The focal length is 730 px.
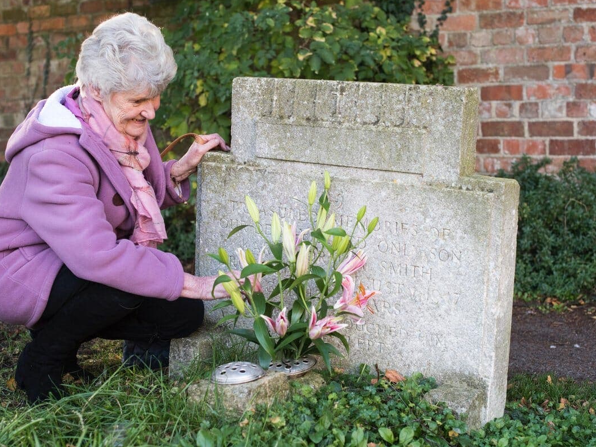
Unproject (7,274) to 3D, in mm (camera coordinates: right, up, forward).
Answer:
(-1057, -184, 2628)

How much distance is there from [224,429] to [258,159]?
126 cm

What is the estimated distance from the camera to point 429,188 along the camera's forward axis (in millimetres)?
2733

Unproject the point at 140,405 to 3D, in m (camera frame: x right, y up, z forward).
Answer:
(-0.55, -0.64, 2.53)

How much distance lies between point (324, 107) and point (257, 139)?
34 centimetres

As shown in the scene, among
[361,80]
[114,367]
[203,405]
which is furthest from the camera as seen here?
[361,80]

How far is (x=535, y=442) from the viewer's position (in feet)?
8.23

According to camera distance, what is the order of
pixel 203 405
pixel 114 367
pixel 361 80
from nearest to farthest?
pixel 203 405 < pixel 114 367 < pixel 361 80

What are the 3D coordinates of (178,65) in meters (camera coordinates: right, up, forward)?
(-0.83, 1.11, 5.08)

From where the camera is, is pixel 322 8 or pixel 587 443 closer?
pixel 587 443

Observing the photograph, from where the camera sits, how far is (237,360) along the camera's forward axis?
2.90 m

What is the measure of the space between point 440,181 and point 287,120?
69cm

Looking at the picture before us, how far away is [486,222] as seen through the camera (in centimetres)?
262

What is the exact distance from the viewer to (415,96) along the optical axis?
272cm

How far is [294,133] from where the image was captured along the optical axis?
2997 mm

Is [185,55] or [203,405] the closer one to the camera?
[203,405]

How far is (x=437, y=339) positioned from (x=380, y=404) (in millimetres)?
374

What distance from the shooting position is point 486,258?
2.63 metres

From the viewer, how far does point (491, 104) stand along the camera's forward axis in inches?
216

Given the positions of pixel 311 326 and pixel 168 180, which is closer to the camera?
pixel 311 326

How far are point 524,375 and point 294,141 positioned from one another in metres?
1.62

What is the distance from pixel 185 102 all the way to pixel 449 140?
3036 mm

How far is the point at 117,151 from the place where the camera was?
274 cm
